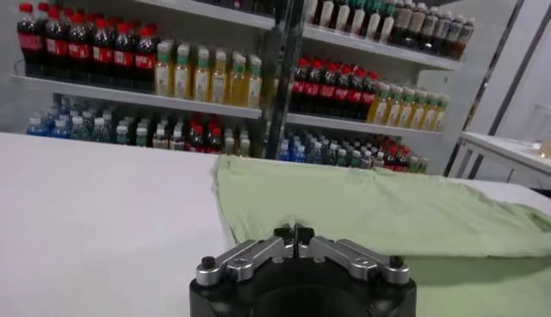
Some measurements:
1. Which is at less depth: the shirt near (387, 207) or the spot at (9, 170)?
The spot at (9, 170).
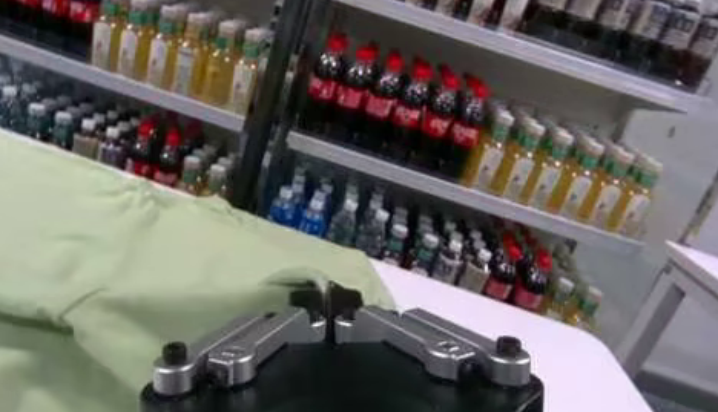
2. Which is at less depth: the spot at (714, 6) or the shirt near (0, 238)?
The shirt near (0, 238).
